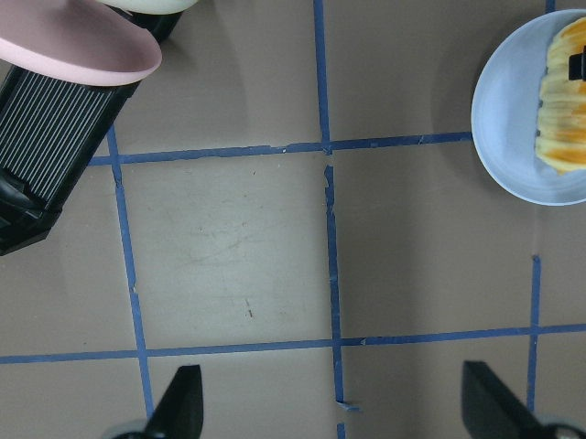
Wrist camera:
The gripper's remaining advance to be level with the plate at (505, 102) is 13 in.
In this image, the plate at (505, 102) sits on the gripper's right.
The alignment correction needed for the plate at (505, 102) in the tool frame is 8 in to the right and 6 in up.
